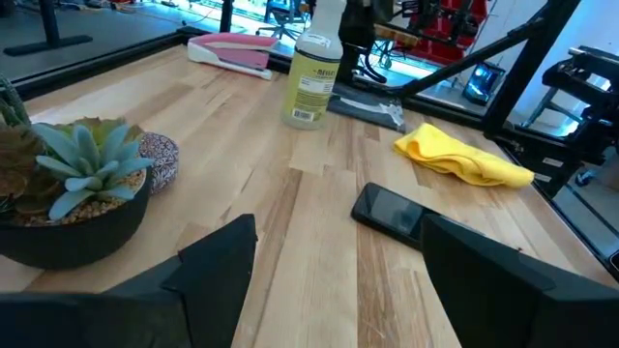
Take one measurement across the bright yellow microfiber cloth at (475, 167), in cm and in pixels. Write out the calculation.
Actual size ≈ 21.5 cm
Edge pixels: (405, 135), (518, 187)
Apparent size = sqrt((518 - 405)^2 + (187 - 135)^2) = 124 px
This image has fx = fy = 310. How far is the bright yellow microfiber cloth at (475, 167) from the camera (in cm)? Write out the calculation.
Distance = focal length * actual size / apparent size = 310 * 21.5 / 124 = 53.8 cm
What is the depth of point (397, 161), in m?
0.516
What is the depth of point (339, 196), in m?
0.401
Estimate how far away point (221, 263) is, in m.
0.075
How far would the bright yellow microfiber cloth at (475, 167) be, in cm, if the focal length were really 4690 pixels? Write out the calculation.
Distance = focal length * actual size / apparent size = 4690 * 21.5 / 124 = 813.2 cm
